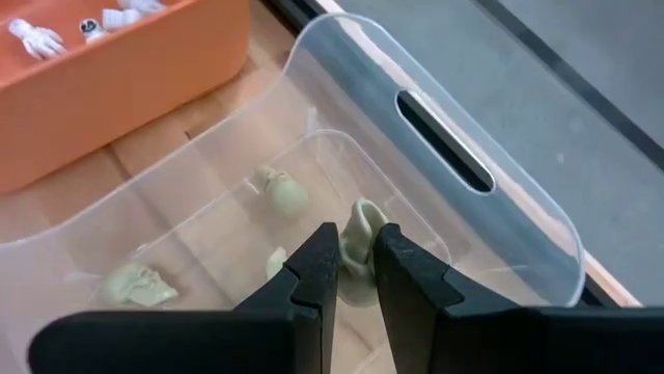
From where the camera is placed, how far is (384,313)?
0.307 feet

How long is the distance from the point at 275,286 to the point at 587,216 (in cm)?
136.1

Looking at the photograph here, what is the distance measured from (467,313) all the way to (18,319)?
0.723 ft

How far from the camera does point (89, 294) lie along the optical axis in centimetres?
17.6

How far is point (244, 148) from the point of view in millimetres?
205

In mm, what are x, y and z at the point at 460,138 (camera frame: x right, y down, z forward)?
(53, -19, 136)

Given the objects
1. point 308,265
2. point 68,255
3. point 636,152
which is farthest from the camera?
point 636,152

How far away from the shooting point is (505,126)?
119.3cm

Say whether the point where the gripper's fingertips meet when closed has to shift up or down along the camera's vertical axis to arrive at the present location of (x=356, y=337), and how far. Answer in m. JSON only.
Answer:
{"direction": "down", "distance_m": 0.061}

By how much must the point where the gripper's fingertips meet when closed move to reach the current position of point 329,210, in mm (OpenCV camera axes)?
(-10, -4, 86)

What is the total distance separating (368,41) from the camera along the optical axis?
141 millimetres

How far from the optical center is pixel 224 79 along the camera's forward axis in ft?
0.67

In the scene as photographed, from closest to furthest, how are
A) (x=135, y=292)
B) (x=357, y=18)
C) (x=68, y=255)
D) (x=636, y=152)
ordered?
(x=357, y=18)
(x=135, y=292)
(x=68, y=255)
(x=636, y=152)

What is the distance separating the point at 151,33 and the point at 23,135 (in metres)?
0.07

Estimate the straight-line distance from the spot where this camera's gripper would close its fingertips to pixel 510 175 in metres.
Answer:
0.07

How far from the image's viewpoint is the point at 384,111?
0.580ft

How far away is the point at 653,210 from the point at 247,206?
58.60 inches

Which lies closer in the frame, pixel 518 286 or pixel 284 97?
pixel 518 286

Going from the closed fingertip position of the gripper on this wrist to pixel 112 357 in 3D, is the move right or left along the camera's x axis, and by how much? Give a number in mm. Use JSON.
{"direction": "left", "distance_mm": 33}

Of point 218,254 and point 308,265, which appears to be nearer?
point 308,265

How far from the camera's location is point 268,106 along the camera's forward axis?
0.21 meters

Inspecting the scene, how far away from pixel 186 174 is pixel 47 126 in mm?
67

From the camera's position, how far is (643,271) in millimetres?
1066

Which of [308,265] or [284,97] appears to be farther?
[284,97]

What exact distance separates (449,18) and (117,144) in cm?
143.1

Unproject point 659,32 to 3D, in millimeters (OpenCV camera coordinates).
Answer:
(1345, -619, 1365)

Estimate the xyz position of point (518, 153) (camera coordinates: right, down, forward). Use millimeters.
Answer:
(656, -111, 1162)
